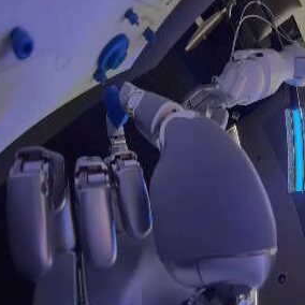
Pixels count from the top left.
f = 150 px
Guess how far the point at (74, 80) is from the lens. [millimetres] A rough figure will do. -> 182 millimeters
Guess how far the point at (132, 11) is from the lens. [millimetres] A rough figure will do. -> 154 millimeters
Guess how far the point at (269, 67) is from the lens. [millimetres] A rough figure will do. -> 253 millimeters
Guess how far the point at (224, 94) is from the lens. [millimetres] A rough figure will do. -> 262 millimeters
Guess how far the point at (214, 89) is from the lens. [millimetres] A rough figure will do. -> 282 millimeters
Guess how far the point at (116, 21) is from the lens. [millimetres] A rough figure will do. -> 153 millimeters
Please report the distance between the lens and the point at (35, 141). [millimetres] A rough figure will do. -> 212 millimeters
